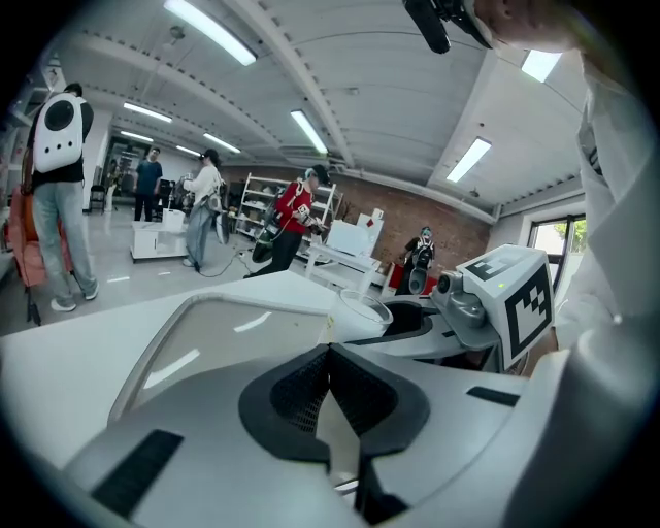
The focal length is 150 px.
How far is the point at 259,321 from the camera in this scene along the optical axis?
0.22 metres

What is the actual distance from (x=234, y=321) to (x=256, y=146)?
18.025ft

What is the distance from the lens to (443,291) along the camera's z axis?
0.14 m

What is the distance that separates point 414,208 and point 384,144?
165.8 centimetres

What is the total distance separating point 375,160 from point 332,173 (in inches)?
50.51

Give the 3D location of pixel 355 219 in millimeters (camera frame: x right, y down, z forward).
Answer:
(674, -1197, 3916)

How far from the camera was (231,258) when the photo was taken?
2.63m

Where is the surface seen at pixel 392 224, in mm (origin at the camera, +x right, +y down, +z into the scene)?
(1563, -1018, 3644)

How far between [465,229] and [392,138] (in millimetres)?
2694

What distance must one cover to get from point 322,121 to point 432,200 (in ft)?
9.88

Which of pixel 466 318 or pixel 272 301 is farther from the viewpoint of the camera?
pixel 272 301

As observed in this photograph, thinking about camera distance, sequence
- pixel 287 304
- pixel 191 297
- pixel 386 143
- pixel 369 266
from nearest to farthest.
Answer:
pixel 191 297
pixel 287 304
pixel 369 266
pixel 386 143

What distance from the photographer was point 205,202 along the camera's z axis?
1.58 metres

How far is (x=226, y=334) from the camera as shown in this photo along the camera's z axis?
17.0 cm

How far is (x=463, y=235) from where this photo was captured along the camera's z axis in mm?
3058

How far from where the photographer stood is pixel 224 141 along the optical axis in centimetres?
324.8

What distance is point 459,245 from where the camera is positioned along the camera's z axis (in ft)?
10.23

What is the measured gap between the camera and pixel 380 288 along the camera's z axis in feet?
12.56

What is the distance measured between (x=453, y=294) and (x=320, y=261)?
121.55 inches

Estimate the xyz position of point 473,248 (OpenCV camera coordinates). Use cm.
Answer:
(351.3, -42.2, 298.8)

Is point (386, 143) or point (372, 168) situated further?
point (372, 168)

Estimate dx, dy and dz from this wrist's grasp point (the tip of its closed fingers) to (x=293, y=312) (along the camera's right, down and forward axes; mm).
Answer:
(-74, 35, 168)

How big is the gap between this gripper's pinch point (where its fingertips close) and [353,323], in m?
0.02

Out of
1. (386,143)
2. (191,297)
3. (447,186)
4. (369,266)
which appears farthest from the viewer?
(447,186)

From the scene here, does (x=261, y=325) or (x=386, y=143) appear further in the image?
(x=386, y=143)

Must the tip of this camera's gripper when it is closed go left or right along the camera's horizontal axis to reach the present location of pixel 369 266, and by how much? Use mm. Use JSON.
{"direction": "right", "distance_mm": 327}

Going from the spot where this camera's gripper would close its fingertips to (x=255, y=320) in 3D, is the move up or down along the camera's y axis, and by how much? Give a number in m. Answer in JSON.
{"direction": "down", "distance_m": 0.031}
